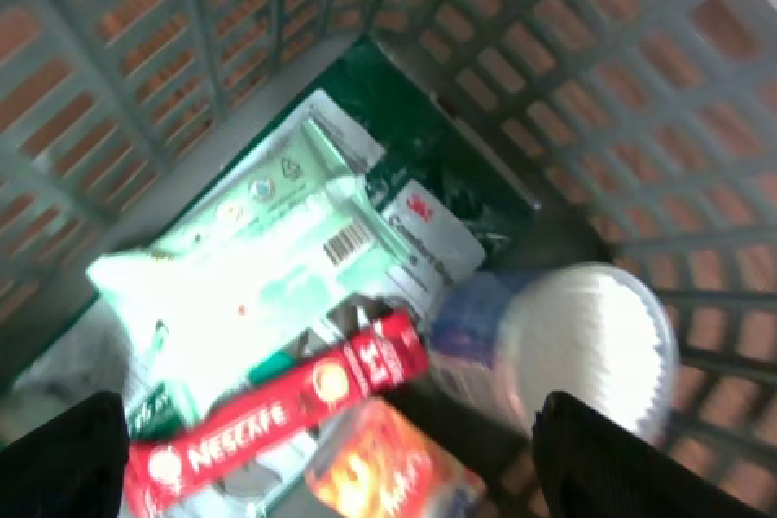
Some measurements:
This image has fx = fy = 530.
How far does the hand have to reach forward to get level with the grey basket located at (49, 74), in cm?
roughly 6.3 centimeters
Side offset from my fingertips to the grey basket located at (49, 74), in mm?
left 68 millimeters
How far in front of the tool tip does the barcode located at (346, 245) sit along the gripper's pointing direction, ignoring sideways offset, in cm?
roughly 16.1 centimeters
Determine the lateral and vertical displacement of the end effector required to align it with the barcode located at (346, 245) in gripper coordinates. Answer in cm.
right 0.9 centimeters, down 4.8 centimeters
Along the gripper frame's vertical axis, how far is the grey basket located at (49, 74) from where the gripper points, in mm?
up 50 millimeters
